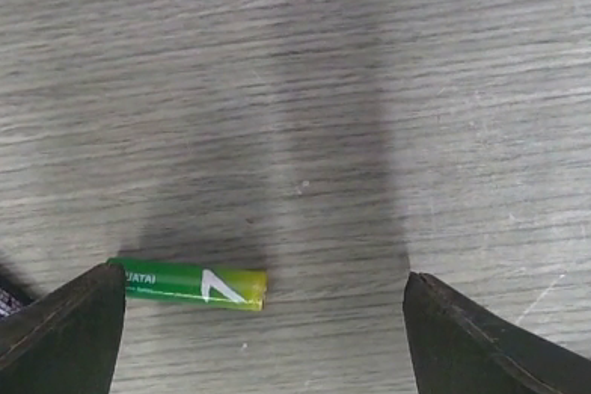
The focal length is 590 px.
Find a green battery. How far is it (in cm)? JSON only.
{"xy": [229, 289], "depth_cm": 15.3}
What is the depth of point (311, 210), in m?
0.155
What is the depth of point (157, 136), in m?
0.152
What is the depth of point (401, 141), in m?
0.149
